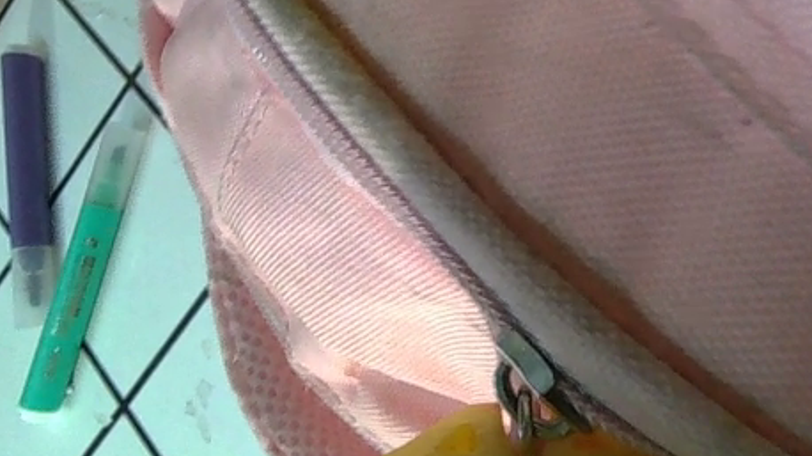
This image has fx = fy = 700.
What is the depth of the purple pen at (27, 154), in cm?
33.0
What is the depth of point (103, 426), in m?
0.297
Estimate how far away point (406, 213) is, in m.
0.083
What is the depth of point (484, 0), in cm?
8.0
